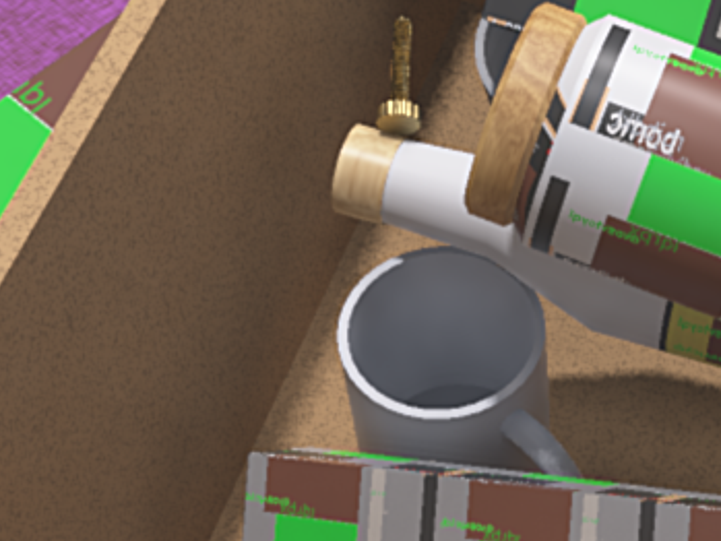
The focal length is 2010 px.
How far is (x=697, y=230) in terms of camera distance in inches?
21.37

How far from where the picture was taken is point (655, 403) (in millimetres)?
728

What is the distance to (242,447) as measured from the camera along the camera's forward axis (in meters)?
0.724

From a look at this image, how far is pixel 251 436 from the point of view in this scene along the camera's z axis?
730 millimetres

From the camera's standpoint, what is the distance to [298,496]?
62.7 centimetres

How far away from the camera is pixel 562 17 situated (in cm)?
56.5

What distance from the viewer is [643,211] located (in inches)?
21.46
